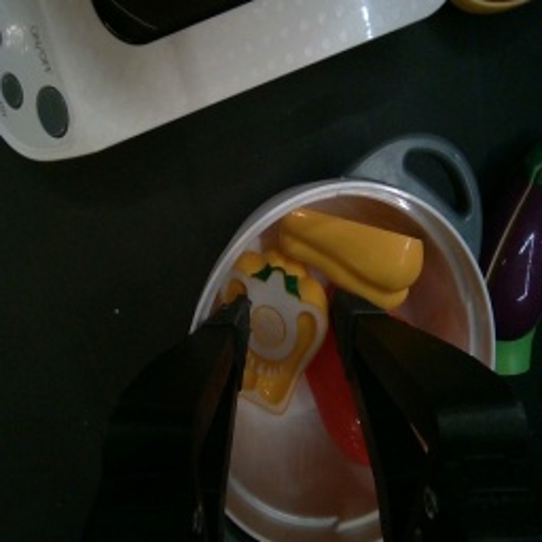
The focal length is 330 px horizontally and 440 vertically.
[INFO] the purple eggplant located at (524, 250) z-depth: 15.6 cm
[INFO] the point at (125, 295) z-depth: 16.0 cm
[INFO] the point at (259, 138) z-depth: 15.5 cm
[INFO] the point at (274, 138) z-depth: 15.6 cm
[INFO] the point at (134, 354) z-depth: 16.6 cm
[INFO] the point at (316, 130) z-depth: 15.7 cm
